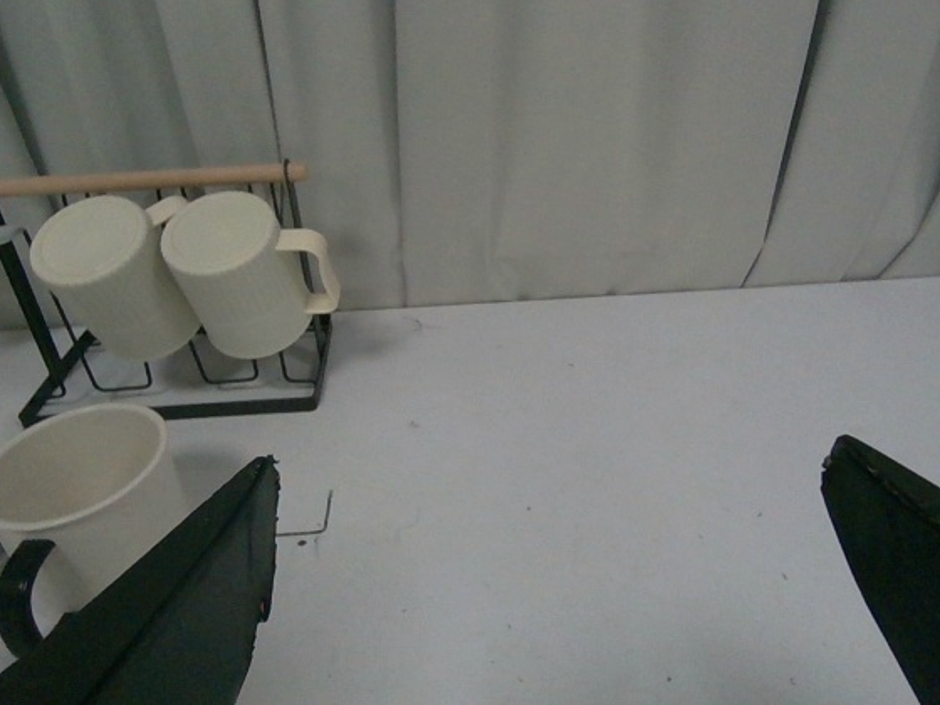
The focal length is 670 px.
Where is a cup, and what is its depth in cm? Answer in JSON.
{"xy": [235, 264], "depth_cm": 41.9}
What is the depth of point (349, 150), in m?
0.53
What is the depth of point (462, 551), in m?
0.40
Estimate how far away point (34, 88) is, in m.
0.50
